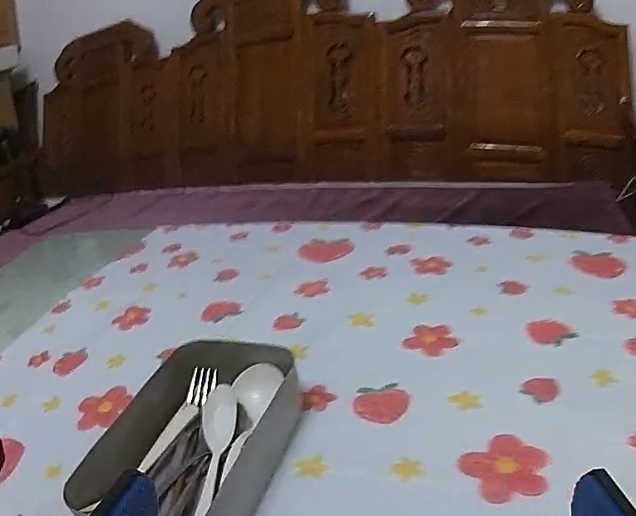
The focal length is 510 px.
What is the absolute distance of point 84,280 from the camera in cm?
80.0

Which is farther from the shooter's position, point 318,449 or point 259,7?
point 259,7

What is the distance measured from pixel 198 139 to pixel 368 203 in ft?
2.347

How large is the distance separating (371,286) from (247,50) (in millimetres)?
1182

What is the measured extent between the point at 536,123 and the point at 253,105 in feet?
2.760

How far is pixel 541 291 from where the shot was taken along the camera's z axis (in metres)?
0.568

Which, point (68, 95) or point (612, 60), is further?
point (68, 95)

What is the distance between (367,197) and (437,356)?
33.85 inches

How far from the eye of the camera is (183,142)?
5.510ft

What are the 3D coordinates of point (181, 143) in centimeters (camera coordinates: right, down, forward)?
(-46.5, -39.8, 168.2)

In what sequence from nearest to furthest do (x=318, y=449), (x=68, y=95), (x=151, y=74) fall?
(x=318, y=449) < (x=151, y=74) < (x=68, y=95)

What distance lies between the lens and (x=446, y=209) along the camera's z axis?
1.153m

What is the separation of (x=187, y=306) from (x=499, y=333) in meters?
0.389

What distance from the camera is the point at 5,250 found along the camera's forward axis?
141.9cm

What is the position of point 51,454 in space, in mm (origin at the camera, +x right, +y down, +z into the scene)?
(-263, 178, 420)

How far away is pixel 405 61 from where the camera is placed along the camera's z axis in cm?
136.7

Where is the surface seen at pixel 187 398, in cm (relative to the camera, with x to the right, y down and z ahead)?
(-12.6, 13.0, 46.2)

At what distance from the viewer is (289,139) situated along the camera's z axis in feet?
5.033

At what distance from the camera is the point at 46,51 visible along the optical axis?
1872 mm

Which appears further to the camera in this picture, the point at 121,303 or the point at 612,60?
the point at 612,60

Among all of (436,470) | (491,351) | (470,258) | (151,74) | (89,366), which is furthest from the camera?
(151,74)

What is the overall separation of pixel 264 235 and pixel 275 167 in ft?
2.503

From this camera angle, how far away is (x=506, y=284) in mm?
593
